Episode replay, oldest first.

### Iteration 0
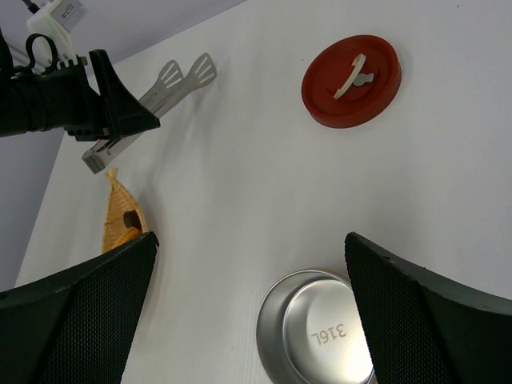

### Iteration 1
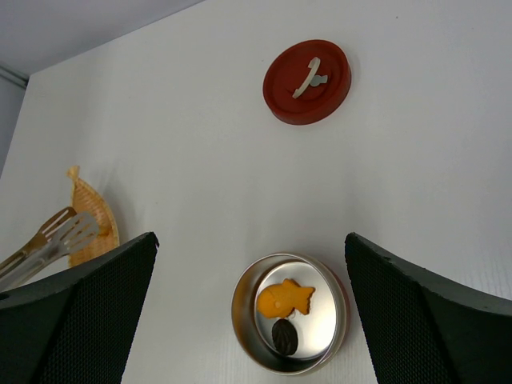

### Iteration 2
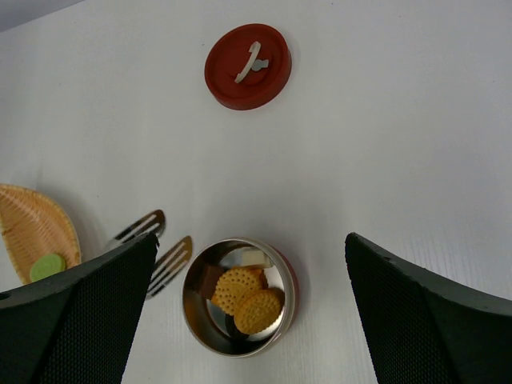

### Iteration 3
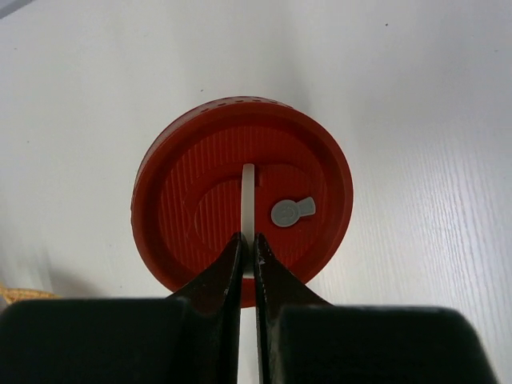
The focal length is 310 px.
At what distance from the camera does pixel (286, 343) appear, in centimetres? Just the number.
3.3
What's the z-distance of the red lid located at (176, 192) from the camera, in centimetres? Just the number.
15.4
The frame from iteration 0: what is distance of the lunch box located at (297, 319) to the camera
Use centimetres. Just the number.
31.7
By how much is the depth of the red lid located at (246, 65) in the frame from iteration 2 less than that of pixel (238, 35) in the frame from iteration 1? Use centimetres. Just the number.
13.1
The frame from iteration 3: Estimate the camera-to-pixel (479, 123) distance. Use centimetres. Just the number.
24.8
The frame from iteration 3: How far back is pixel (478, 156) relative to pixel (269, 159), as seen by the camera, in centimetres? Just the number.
10.0
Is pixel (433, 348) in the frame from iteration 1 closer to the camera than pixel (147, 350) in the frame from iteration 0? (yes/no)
yes
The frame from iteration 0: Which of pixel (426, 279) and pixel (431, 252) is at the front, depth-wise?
pixel (426, 279)
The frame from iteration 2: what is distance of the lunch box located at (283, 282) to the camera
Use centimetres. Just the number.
29.8
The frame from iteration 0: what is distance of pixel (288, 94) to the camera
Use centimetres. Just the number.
43.3
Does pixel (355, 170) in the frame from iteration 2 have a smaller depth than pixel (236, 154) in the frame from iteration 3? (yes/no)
no
